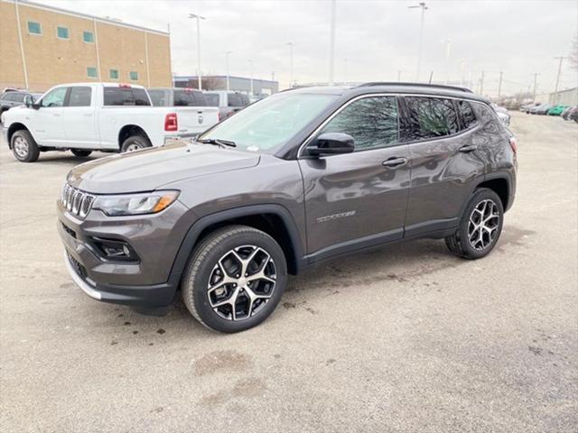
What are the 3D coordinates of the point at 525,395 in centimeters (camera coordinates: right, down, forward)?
(140, 106, 264)

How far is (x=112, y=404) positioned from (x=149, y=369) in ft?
1.17

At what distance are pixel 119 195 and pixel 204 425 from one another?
1463 millimetres

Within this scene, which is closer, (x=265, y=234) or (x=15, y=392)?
(x=15, y=392)

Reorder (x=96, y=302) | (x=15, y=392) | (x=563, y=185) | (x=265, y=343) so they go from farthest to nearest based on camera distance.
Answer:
(x=563, y=185), (x=96, y=302), (x=265, y=343), (x=15, y=392)

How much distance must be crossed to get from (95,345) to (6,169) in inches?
359

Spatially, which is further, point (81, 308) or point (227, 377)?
point (81, 308)

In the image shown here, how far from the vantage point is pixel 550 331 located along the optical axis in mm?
3383

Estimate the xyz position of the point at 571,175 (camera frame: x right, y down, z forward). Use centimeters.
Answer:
(669, -97, 1059)

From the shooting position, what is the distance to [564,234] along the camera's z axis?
5781mm

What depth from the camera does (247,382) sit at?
274 cm

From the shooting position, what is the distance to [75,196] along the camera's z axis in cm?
307

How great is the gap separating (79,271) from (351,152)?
7.36 feet

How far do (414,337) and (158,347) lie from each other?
1829 mm

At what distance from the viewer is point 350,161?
3.60 metres

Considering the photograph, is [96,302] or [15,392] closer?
[15,392]

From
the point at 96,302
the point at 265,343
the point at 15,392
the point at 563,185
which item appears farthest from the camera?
the point at 563,185

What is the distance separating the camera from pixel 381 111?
3932 mm

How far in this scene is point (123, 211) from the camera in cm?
280

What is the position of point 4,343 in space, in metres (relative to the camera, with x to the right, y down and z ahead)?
(-1.98, 0.88, 3.11)

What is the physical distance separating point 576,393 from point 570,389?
0.14 feet

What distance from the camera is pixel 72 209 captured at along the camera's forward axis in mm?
3080

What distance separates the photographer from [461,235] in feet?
15.2
